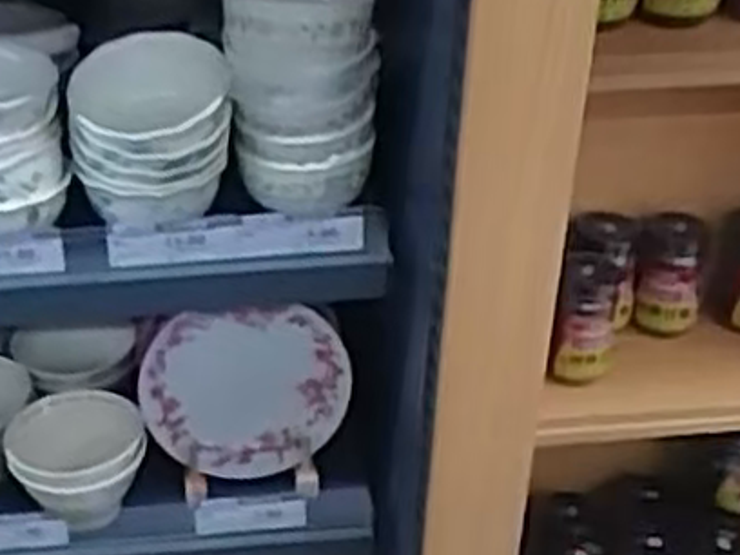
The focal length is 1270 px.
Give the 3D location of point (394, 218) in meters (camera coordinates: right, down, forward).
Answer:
(0.019, -0.048, 1.040)

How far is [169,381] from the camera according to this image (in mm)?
1241

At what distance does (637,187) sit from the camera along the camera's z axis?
1.455 meters

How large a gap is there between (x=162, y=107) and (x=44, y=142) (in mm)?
101

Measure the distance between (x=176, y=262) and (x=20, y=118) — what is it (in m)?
0.171

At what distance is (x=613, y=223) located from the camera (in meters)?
1.396

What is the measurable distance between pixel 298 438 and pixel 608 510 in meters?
0.477

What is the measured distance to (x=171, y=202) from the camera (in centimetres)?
100.4

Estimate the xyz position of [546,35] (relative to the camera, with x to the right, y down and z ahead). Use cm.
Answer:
(12.6, -17.3, 92.4)

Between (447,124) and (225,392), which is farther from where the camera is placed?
(225,392)

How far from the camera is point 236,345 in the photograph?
48.86 inches

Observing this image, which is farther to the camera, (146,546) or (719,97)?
(719,97)

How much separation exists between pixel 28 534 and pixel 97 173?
0.376 metres

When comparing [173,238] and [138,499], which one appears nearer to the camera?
[173,238]

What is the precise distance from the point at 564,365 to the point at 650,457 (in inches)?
10.63

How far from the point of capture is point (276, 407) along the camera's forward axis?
4.169 feet

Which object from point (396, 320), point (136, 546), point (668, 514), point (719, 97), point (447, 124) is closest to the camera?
point (447, 124)

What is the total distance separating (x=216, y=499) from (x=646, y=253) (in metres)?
0.545

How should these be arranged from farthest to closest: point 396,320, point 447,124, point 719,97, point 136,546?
point 719,97
point 136,546
point 396,320
point 447,124

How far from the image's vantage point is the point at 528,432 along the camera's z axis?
53.03 inches

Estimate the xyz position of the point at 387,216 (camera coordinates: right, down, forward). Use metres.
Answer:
(0.014, -0.050, 1.043)

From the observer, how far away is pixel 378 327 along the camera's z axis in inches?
43.52

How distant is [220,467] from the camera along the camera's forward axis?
4.094ft
